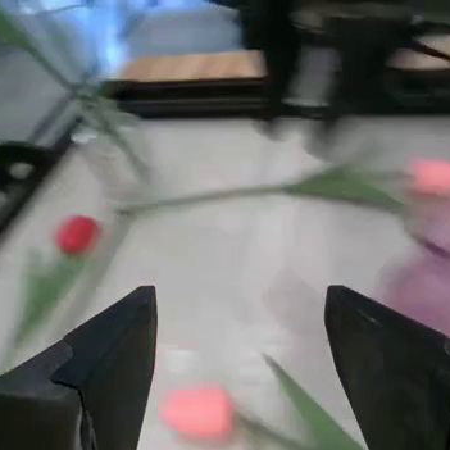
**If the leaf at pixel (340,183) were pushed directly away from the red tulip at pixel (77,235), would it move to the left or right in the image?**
Right.

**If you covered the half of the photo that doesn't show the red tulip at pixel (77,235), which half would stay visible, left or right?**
Left.

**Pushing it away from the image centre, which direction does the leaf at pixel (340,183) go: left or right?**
Right.

